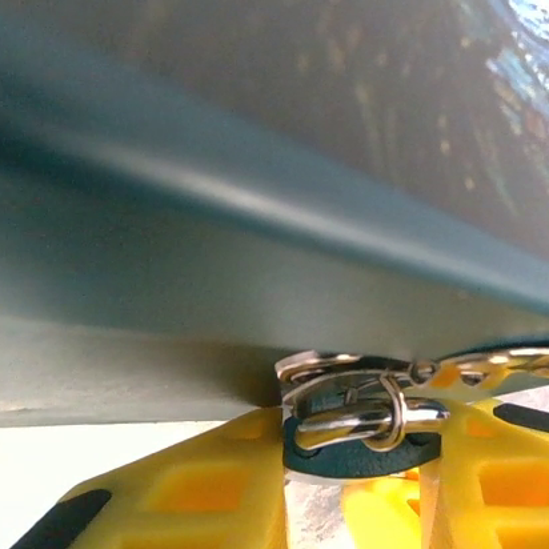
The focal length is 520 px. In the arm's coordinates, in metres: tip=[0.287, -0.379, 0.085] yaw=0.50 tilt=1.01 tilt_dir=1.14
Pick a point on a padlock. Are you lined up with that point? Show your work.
Padlock: pixel (347, 455)
Going straight down, the gripper lands at: (351, 433)
Offset right in the picture ≈ -0.011 m
Offset up in the picture ≈ 0.000 m
Picture right, in the arm's axes = (cos(yaw), sin(yaw)) = (cos(0.50), sin(0.50)) = (0.878, 0.479)
Picture up, in the arm's axes = (-sin(yaw), cos(yaw)) = (-0.479, 0.878)
Move = offset right × picture right + offset up × picture up = -0.011 × (0.878, 0.479) + 0.000 × (-0.479, 0.878) = (-0.010, -0.005) m
Target = tip + move = (0.287, -0.379) + (-0.010, -0.005) = (0.277, -0.384) m
Distance to move = √((-0.010)² + (-0.005)²) = 0.011 m
Lined up (within 0.02 m)? 0.011 < 0.02, so yes
